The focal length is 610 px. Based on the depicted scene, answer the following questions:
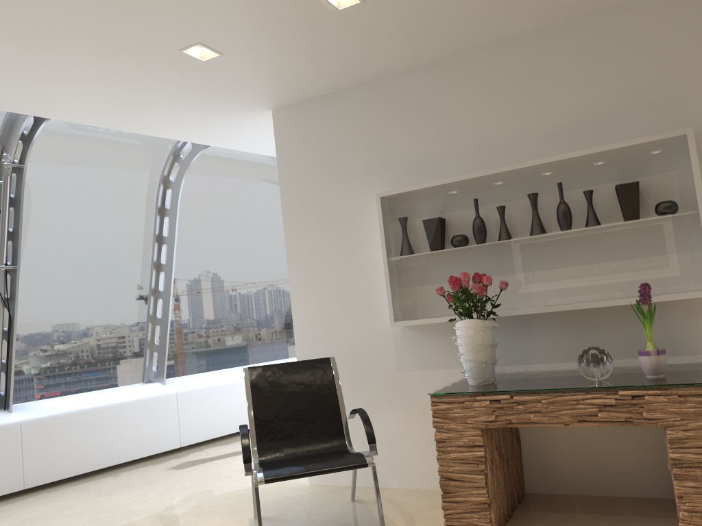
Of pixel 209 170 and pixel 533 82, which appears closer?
pixel 533 82

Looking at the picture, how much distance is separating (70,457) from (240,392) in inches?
78.0

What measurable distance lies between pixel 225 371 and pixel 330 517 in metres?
3.76

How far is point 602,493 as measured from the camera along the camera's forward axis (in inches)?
142

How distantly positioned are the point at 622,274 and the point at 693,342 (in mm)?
544

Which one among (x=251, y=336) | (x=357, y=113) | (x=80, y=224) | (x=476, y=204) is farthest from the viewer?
(x=251, y=336)

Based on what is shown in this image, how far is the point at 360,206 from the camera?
4.42 m

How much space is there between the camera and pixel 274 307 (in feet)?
26.2

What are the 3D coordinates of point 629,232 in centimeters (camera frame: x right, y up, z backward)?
(157, 17, -342)

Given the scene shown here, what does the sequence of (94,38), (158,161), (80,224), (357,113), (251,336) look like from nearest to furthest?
(94,38)
(357,113)
(80,224)
(158,161)
(251,336)

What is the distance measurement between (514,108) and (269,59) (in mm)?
1603

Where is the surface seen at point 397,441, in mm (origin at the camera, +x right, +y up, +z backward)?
(327, -1243, -4231)

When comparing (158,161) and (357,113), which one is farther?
(158,161)

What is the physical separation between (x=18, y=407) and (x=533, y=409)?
4.65 meters

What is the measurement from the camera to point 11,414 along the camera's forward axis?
534 centimetres

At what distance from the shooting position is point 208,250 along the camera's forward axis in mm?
7072

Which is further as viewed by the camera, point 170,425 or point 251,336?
point 251,336

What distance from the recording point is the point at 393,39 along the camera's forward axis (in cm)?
379

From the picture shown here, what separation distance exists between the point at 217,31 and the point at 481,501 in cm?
295

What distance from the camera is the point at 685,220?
130 inches

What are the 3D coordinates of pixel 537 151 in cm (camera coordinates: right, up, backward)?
(118, 71, -384)

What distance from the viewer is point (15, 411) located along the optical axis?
540cm

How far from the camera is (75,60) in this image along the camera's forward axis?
142 inches
